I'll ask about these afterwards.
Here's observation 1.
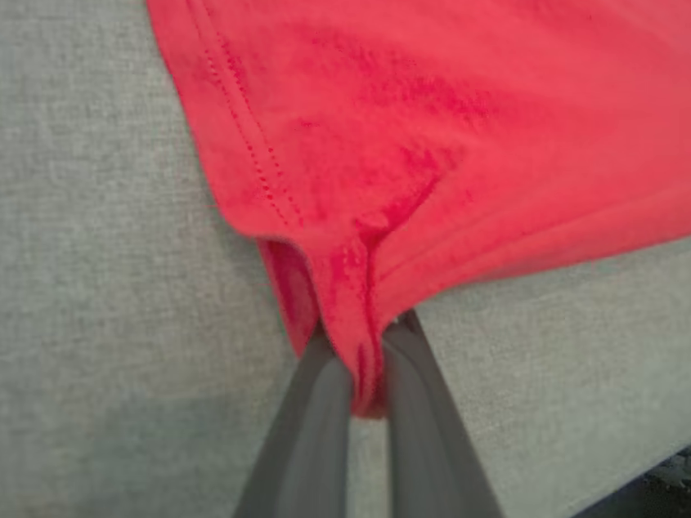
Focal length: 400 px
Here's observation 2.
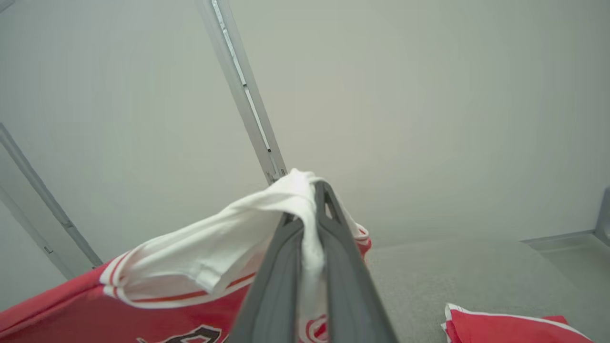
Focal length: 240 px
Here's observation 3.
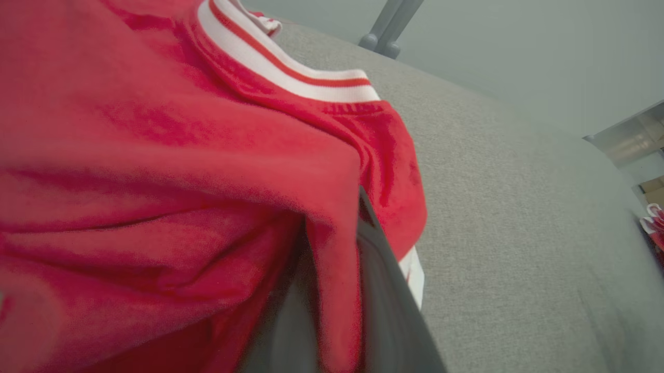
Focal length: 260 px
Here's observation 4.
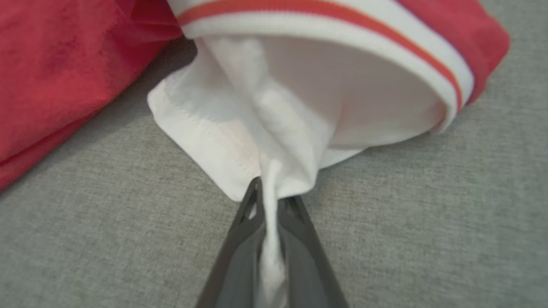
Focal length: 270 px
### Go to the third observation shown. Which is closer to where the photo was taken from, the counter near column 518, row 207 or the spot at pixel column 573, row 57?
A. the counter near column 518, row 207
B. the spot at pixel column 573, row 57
A. the counter near column 518, row 207

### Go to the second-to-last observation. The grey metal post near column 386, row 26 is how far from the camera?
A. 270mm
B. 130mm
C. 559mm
C. 559mm

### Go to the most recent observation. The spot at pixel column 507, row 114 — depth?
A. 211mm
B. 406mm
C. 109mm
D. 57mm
C. 109mm

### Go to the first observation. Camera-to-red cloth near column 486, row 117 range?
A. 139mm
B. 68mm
A. 139mm

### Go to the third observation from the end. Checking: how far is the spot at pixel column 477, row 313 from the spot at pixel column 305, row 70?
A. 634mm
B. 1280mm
A. 634mm

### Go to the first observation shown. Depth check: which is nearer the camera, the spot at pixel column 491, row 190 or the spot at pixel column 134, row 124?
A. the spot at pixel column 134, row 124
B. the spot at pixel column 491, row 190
A. the spot at pixel column 134, row 124

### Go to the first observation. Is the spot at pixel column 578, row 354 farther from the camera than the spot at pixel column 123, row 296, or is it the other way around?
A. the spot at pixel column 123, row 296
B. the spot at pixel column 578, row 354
B. the spot at pixel column 578, row 354

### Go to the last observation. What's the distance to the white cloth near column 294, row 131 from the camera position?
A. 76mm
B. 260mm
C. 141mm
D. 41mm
A. 76mm

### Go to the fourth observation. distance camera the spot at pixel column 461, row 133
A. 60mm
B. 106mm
B. 106mm

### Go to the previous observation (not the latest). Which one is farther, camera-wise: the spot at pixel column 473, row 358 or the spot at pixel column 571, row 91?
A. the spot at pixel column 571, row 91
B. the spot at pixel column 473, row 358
A. the spot at pixel column 571, row 91

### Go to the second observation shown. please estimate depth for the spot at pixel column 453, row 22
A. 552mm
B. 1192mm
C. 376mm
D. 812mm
A. 552mm

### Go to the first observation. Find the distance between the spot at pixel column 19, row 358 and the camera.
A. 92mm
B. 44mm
A. 92mm

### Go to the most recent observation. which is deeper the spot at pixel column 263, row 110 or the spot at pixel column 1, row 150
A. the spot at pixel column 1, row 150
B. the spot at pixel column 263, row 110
A. the spot at pixel column 1, row 150

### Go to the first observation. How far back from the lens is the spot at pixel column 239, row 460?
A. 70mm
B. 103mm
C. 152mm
B. 103mm

